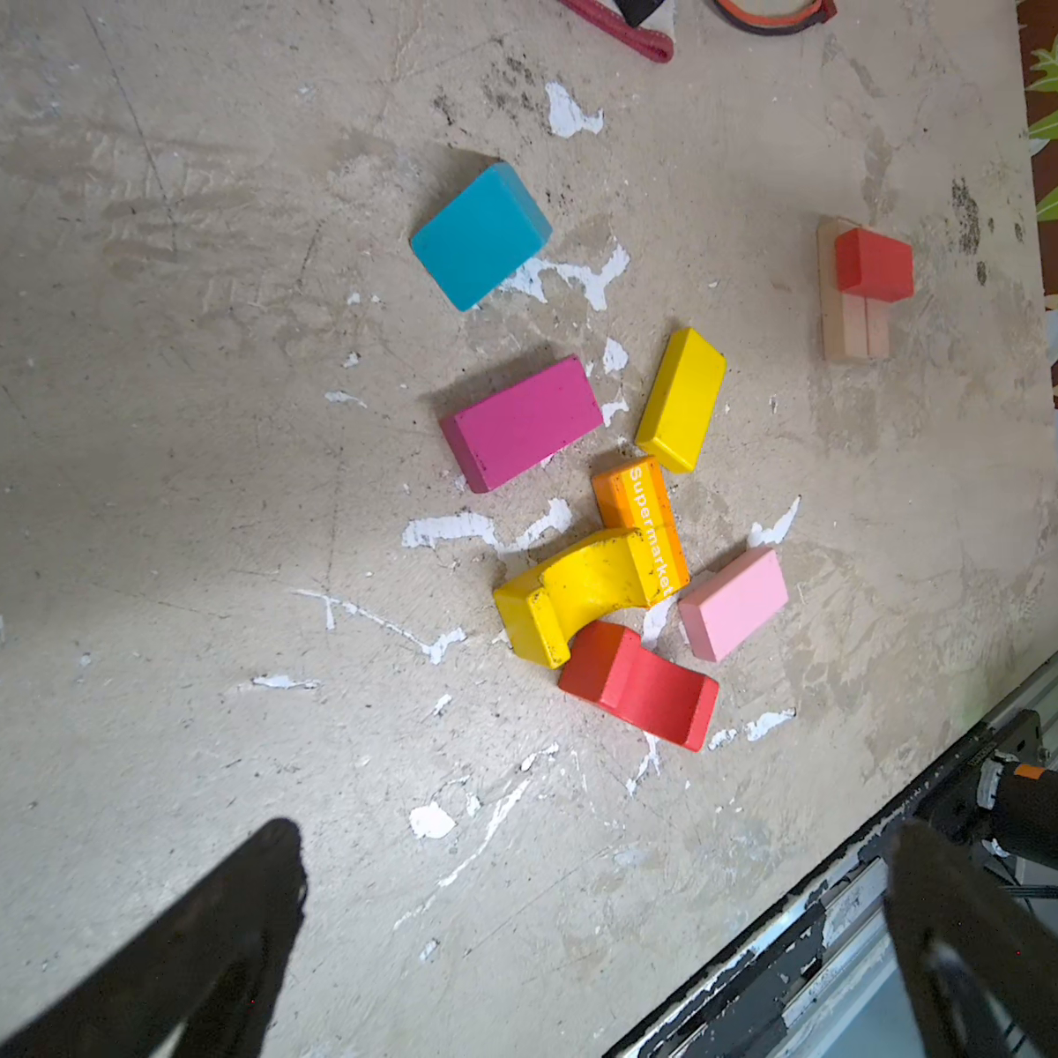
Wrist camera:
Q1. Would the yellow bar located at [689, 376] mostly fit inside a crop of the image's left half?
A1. No.

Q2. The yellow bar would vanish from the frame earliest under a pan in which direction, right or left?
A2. Left.

